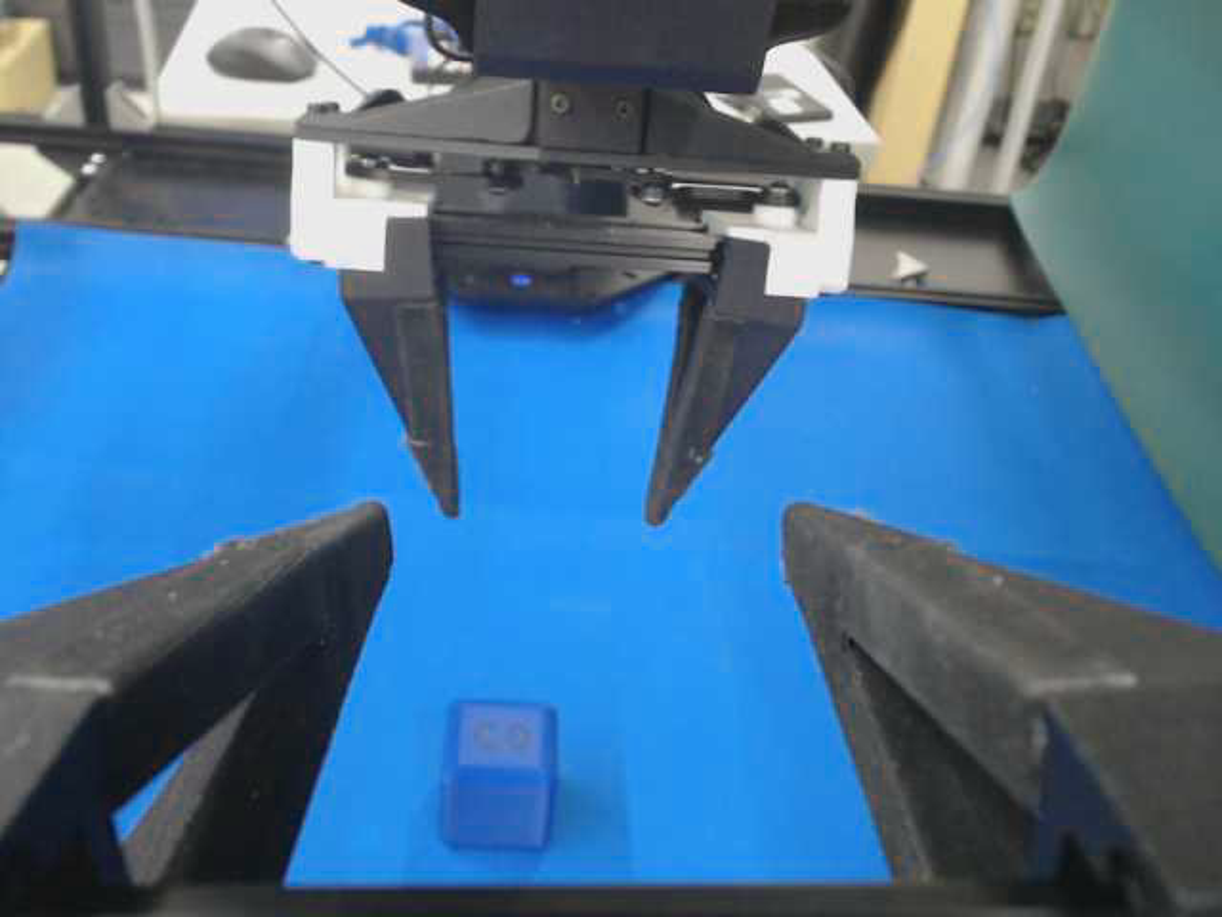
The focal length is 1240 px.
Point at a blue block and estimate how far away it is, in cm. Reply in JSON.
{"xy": [499, 768], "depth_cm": 42.1}
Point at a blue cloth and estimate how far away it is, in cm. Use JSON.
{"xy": [193, 402], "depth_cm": 64.7}
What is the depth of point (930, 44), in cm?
256.6
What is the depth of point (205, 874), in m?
0.114
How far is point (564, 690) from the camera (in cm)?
52.0
